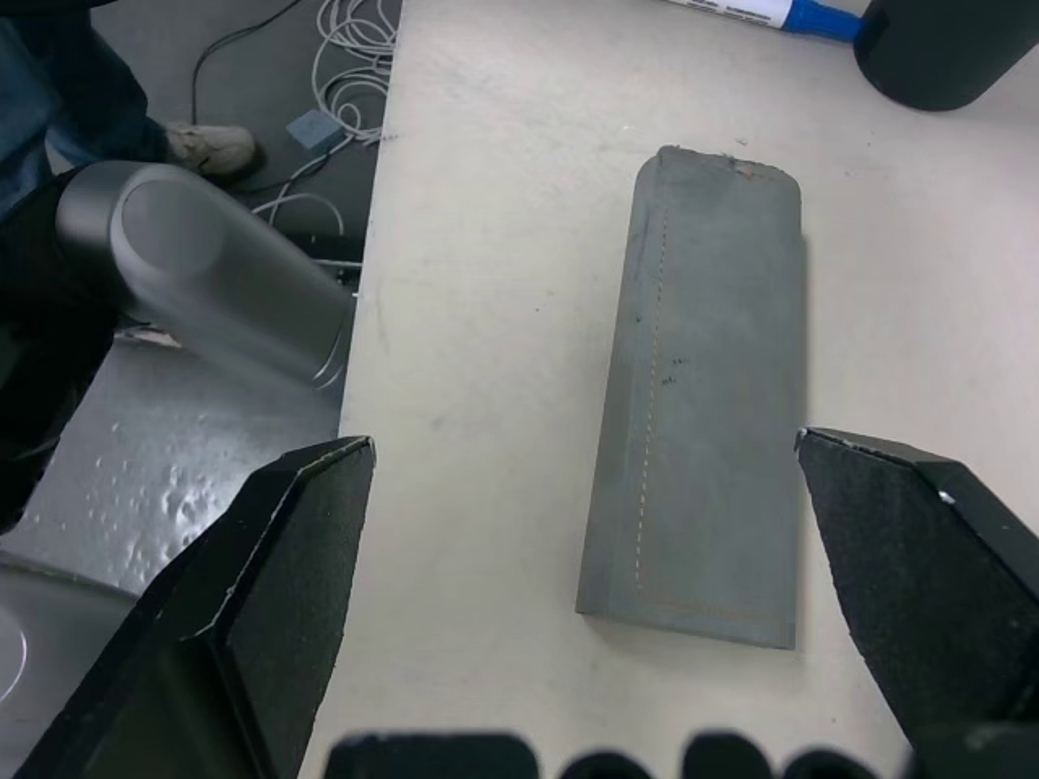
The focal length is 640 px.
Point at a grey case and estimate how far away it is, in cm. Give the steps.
Location: (707, 398)
Edges: (607, 381), (806, 409)
Size in the image = sqrt((806 - 607)^2 + (409 - 381)^2) = 201 px
True size ≈ 6.1 cm
Depth = focal length * true size / size in the image = 640 * 6.1 / 201 = 19.4 cm
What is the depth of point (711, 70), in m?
0.270
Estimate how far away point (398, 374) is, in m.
0.211
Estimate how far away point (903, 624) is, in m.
0.076
